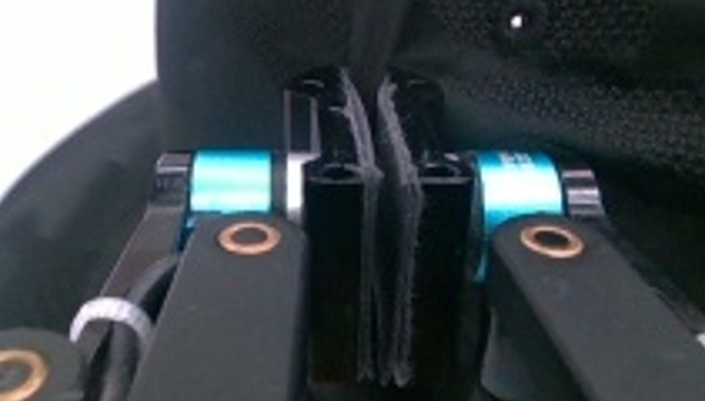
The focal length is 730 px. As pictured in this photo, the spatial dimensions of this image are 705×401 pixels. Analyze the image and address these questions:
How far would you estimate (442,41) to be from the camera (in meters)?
0.109

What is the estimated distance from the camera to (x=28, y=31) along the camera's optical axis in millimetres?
308

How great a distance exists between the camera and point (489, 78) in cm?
11.4

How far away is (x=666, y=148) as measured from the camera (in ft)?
0.392

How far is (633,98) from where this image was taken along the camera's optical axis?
0.121 metres

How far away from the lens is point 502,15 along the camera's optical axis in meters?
0.123

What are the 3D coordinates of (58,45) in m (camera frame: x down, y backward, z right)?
(-0.067, -0.299, -0.127)

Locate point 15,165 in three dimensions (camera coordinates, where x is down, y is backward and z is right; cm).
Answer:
(-1.2, -25.0, -12.1)

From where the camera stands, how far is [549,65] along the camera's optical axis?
12.3 centimetres

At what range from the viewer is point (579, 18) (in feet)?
0.397

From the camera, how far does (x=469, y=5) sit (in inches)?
4.70
